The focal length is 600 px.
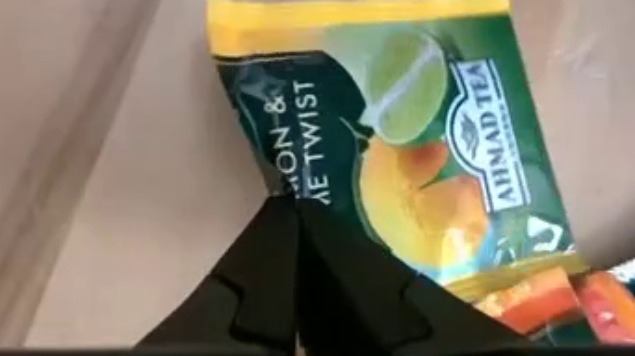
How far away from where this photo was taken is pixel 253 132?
0.364 ft

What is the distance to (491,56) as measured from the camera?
0.424 feet

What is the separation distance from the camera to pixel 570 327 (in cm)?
13.0

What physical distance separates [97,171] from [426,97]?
6.7 centimetres

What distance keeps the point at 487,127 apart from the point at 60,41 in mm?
88

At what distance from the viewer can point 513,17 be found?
13.9 centimetres

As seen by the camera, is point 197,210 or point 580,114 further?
point 580,114

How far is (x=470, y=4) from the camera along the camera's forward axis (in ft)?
0.428

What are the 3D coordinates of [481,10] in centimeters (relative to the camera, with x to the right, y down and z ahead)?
(3.5, -3.7, 13.2)

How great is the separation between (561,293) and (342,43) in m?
0.068

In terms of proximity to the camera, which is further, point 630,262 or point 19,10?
point 630,262

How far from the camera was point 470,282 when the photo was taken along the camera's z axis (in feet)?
0.406

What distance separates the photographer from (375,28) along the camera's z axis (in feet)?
0.394

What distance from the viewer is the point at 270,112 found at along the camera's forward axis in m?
0.111

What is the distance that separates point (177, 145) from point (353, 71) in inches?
1.51

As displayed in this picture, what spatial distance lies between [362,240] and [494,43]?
6.5cm

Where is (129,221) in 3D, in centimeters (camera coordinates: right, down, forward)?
(-3.8, 0.9, 11.7)

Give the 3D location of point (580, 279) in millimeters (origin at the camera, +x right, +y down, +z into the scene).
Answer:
(55, 21, 136)

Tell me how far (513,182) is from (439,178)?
0.057 ft

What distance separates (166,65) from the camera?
11.9 cm
